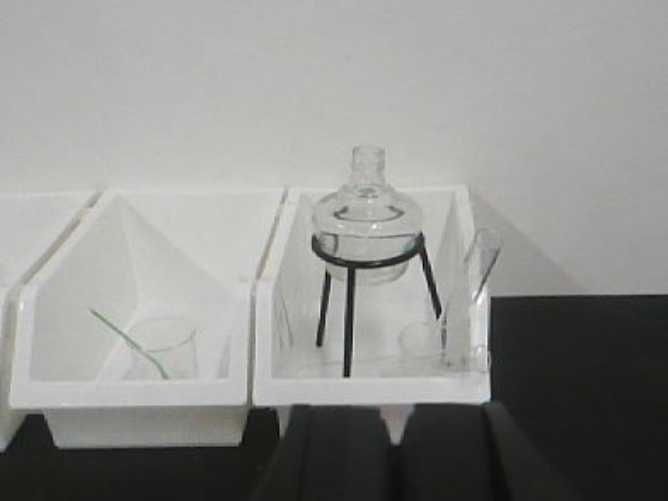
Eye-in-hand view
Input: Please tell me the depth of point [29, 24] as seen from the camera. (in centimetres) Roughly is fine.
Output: 67 centimetres
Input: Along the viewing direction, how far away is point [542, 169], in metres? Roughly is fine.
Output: 0.70 metres
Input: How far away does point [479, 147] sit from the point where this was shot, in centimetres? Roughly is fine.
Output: 70 centimetres
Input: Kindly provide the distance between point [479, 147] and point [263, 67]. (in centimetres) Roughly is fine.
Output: 19 centimetres
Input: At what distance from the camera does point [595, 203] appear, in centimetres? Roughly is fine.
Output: 71 centimetres
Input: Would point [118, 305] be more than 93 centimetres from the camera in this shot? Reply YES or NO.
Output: NO
